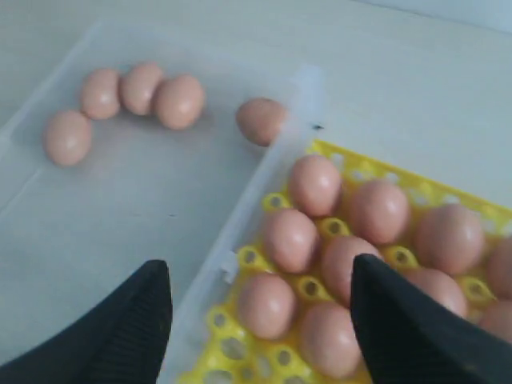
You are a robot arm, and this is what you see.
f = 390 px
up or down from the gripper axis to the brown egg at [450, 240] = down
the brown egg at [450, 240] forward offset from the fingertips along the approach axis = 0.12 metres
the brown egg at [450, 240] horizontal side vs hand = right
